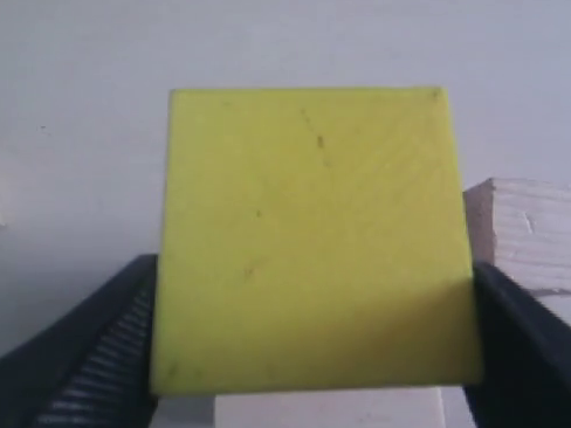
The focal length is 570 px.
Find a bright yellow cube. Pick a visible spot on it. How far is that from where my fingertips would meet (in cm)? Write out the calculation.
Where the fingertips would meet: at (322, 300), depth ≈ 12.0 cm
Bright yellow cube: at (315, 266), depth ≈ 9.8 cm
Forward = object depth − fingertip depth = 9.8 − 12.0 = -2.2 cm
Right of the fingertips ≈ -0.2 cm
Down from the fingertips ≈ -1.2 cm
Total distance = √(forward² + right² + down²) = √((-2.2)² + (-0.2)² + (-1.2)²) = 2.5 cm
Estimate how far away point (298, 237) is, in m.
0.100
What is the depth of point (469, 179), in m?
0.311
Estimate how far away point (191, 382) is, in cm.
9.1
